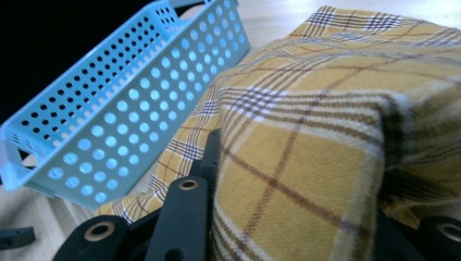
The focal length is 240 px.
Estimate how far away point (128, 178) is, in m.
0.24
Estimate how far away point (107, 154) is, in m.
0.21
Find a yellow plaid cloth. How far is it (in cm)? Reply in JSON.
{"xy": [325, 114], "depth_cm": 5.6}
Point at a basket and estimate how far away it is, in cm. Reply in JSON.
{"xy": [95, 127], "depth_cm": 20.1}
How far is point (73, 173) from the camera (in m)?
0.20
